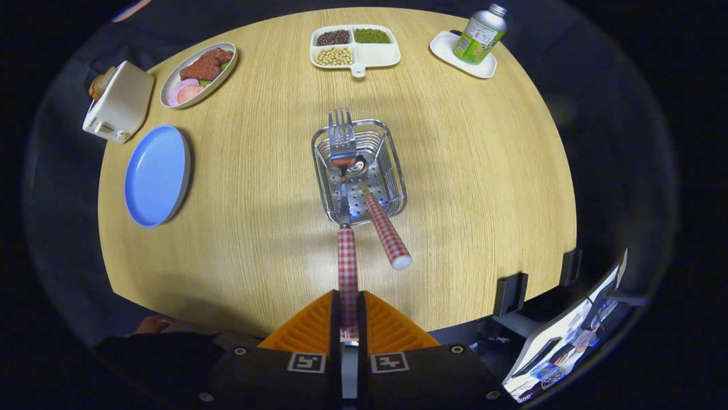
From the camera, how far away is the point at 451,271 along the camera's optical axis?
29.4 centimetres

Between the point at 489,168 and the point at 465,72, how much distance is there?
212 millimetres

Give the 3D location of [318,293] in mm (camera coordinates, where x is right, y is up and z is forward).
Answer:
(-62, -144, 291)

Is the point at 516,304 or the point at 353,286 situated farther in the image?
the point at 516,304

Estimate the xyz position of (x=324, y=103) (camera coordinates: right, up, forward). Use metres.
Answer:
(-0.058, 0.175, 0.304)

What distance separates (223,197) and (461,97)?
42.2 centimetres

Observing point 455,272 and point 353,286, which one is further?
point 455,272

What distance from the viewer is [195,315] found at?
286 mm

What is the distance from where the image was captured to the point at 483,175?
0.30 m

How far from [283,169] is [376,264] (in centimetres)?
20.0

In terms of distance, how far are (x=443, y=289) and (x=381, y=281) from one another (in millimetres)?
95

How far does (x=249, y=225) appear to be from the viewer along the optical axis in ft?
0.97

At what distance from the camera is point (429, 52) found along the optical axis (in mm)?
314

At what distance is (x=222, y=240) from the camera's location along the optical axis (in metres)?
0.29

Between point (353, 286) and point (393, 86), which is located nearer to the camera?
point (353, 286)

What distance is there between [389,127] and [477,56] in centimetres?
25.6

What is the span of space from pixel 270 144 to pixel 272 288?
24.7 cm

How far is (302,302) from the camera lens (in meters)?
0.29

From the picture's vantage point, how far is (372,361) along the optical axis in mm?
61

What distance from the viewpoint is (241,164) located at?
30.0cm

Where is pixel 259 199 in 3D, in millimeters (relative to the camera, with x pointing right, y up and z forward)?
(-149, 10, 298)
